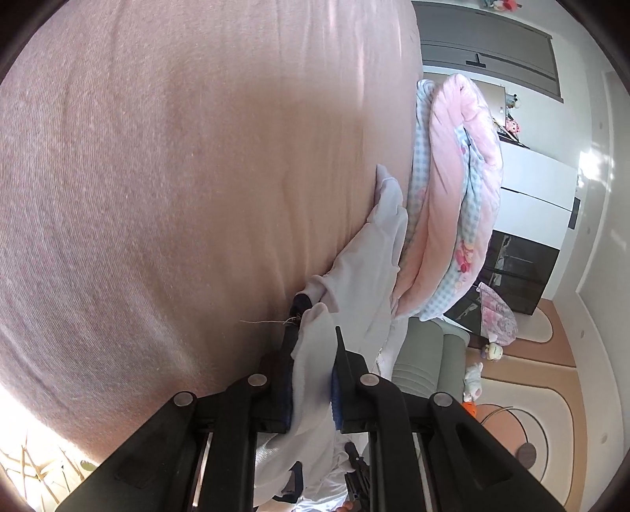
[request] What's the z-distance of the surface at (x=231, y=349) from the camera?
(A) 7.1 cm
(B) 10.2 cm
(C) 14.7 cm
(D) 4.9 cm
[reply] B
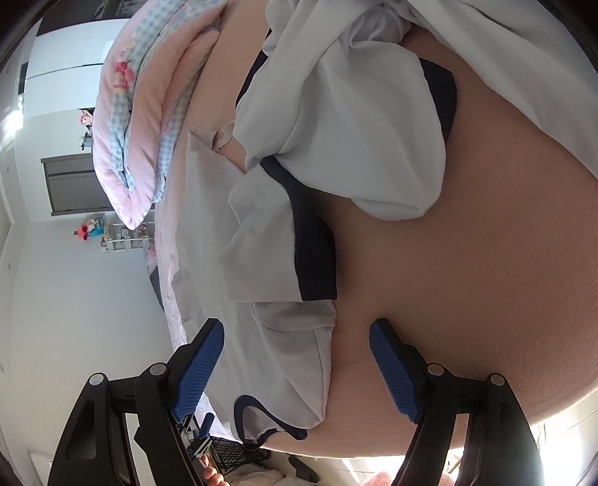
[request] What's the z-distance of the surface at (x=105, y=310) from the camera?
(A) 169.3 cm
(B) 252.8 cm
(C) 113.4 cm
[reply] A
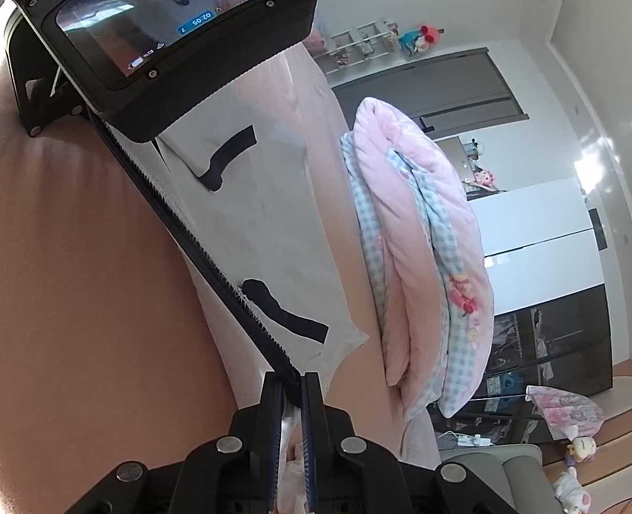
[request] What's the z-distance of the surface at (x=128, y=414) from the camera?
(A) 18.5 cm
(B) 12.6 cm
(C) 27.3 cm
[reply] B
